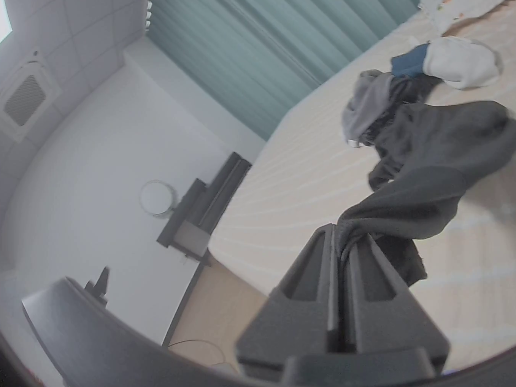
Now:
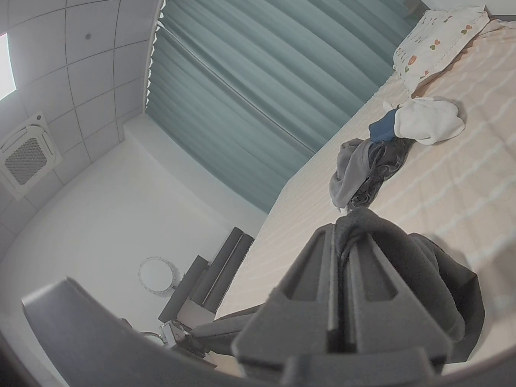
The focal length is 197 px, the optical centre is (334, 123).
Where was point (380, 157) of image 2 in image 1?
[401, 92]
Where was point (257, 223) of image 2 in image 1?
[255, 149]
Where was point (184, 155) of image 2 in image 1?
[185, 79]
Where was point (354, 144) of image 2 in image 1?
[374, 74]
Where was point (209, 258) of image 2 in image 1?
[207, 181]
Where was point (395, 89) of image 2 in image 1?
[420, 28]
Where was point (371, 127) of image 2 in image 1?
[394, 60]
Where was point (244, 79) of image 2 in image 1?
[253, 0]
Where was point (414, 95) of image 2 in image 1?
[446, 35]
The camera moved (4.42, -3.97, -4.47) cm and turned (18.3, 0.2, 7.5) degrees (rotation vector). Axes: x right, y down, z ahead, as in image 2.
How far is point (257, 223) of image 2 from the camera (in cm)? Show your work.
Match in image 1: (255, 149)
Lens distortion: too large to triangulate
Depth by eye ≈ 275.7 cm
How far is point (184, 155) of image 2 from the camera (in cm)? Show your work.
Match in image 1: (185, 79)
Lens distortion: too large to triangulate
Depth by eye ≈ 264.7 cm
